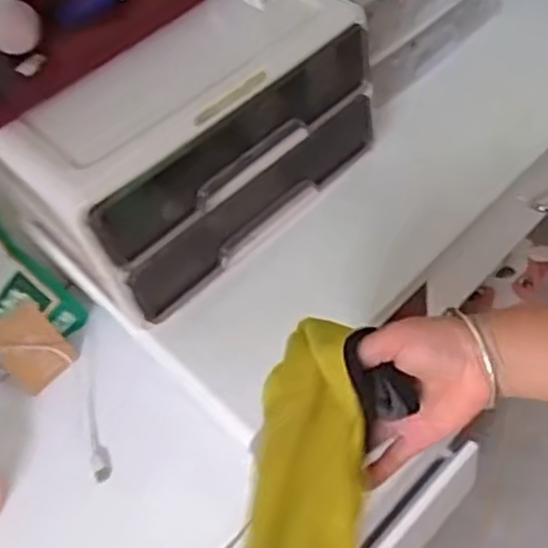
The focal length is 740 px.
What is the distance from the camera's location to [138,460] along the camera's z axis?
93.8 centimetres

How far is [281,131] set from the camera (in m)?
0.686

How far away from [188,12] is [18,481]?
1.876 feet

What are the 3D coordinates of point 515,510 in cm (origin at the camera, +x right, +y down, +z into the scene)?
(41.5, 40.5, 128.2)

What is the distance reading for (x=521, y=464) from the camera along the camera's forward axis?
1292 mm

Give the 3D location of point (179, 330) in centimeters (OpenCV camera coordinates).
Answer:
(-8.9, 5.3, 74.3)

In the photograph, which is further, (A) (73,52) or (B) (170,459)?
(B) (170,459)

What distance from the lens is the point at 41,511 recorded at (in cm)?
92.0

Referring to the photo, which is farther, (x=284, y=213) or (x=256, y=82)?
(x=284, y=213)

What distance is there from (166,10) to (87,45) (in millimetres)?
80

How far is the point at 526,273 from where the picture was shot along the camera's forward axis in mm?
1316

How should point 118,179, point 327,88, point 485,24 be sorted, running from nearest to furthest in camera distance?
point 118,179, point 327,88, point 485,24

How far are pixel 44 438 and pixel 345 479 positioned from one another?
21.38 inches

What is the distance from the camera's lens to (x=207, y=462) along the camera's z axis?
93.8 cm

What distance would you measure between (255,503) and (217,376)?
252 millimetres

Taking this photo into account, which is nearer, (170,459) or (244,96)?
(244,96)

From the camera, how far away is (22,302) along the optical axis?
88.3 centimetres

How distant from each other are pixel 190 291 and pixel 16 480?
0.358 m

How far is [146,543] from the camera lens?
0.924 meters

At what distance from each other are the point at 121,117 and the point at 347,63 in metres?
0.217

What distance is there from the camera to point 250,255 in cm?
76.8

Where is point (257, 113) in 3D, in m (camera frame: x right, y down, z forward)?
(-0.015, -0.146, 0.671)

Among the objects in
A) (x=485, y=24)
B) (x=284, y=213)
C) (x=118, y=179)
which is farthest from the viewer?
(x=485, y=24)
